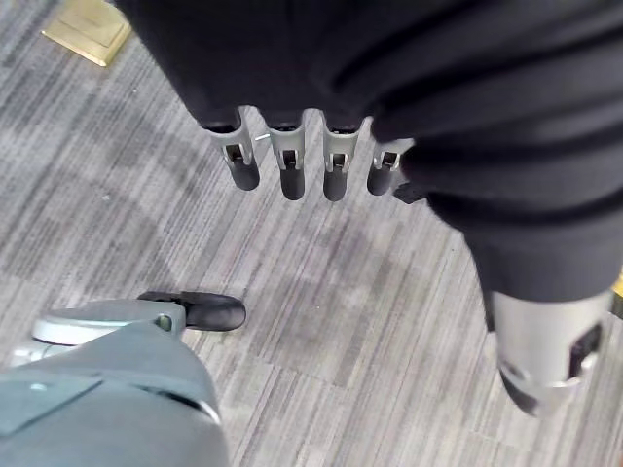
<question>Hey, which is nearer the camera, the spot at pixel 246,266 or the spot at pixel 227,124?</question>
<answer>the spot at pixel 227,124</answer>
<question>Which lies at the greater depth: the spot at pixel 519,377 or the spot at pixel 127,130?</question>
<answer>the spot at pixel 127,130</answer>
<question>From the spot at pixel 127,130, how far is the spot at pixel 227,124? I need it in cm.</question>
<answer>59.3 cm</answer>
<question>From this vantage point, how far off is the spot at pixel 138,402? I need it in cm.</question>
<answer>19.0 cm</answer>
